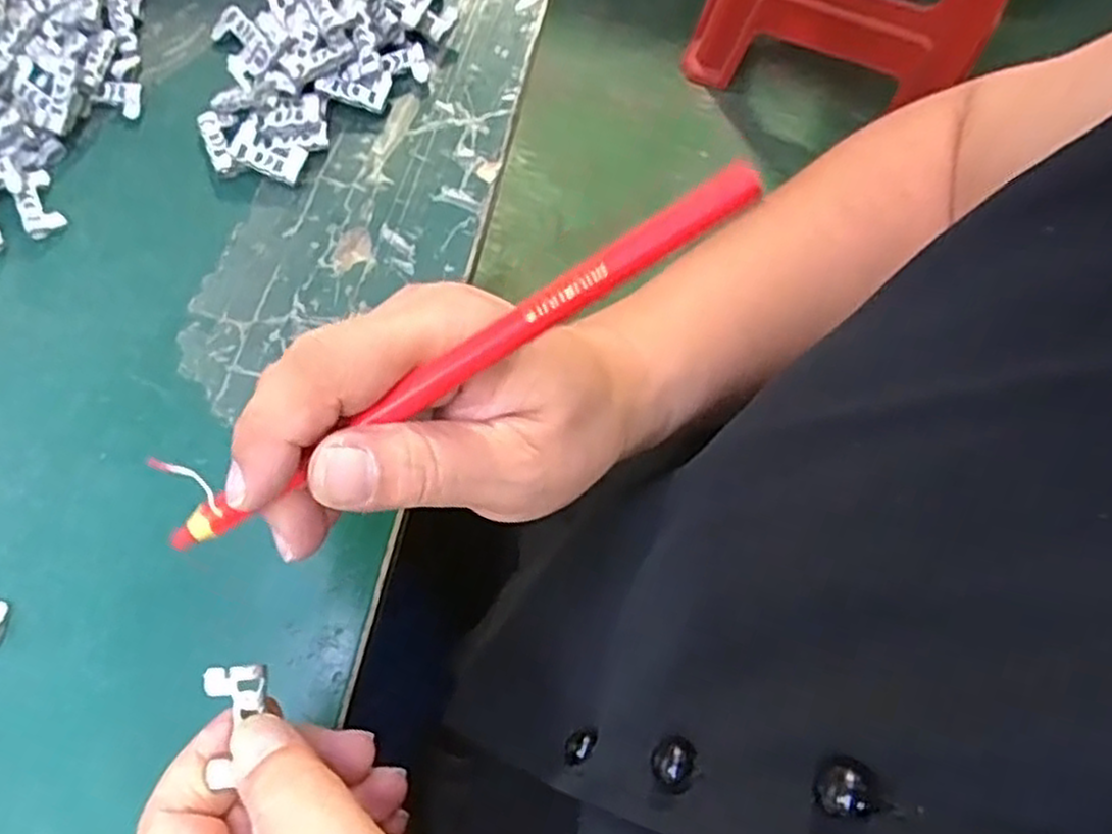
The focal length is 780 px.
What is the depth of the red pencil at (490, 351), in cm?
18.6
